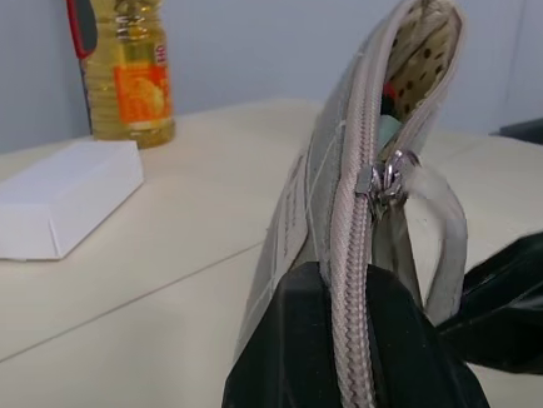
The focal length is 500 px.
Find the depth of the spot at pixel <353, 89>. The spot at pixel <353, 89> sits about 0.109 meters away.
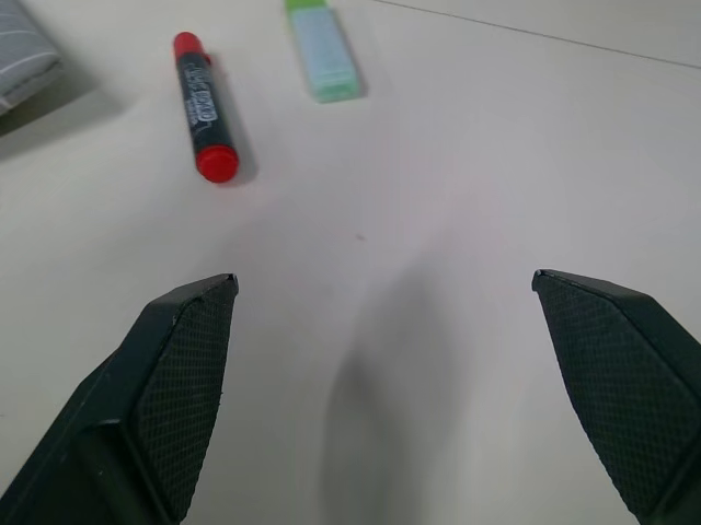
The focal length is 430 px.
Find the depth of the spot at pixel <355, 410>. The spot at pixel <355, 410> sits about 0.136 meters away.
